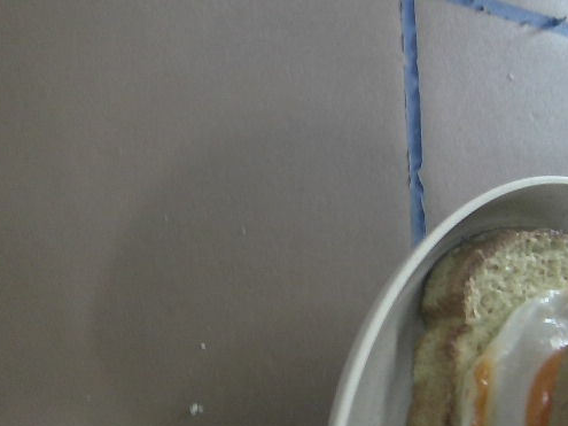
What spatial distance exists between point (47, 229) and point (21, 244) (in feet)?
0.035

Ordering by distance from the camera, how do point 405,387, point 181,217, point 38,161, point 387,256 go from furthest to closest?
1. point 387,256
2. point 181,217
3. point 38,161
4. point 405,387

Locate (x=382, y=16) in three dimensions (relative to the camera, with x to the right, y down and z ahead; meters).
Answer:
(0.054, -0.108, 0.294)

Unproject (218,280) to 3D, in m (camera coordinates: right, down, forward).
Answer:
(-0.029, 0.030, 0.235)

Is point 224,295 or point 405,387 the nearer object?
point 405,387

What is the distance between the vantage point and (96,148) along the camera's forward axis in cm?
21.7

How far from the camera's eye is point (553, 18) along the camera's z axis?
367mm

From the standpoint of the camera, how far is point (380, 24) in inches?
11.52

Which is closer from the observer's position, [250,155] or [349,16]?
[250,155]

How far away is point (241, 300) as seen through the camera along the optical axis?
0.786 feet

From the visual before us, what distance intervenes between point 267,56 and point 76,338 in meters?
0.153

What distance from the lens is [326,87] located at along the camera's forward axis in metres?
0.273

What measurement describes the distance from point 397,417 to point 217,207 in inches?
4.56

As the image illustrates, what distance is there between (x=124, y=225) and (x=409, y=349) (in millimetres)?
122

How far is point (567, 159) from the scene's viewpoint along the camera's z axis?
36.1 centimetres

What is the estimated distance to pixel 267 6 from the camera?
0.858 ft

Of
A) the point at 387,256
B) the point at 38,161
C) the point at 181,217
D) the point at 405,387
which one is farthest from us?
the point at 387,256

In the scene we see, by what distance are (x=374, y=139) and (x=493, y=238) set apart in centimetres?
11.1

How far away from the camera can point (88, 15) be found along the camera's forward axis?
0.221 metres

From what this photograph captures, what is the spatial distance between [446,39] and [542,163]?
0.347ft

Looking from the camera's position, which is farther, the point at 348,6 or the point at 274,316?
the point at 348,6

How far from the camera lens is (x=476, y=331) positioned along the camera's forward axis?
0.572ft

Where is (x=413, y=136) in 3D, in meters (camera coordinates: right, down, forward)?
(0.072, -0.043, 0.297)
